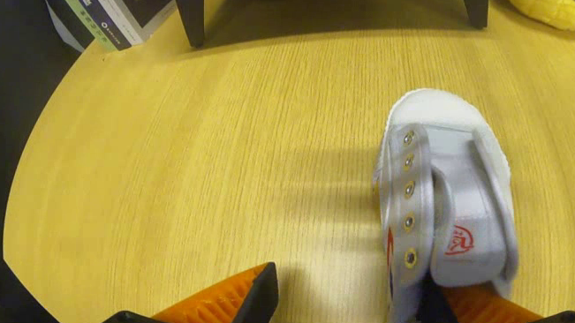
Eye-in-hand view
Depth-wise, of the surface at <119, 205> and the surface at <245, 174>, the nearer is the surface at <245, 174>.
Between the surface at <253, 75> and the surface at <500, 102>, the one lying at greater depth is the surface at <253, 75>.
The range from the camera to the wooden counter at <176, 181> is 0.237 m.
The surface at <257, 252> sits 0.185 m from the camera.
Looking through the camera, the surface at <488, 26> is about 0.219 m away.
The camera is separated from the surface at <199, 182> by 0.228 m.
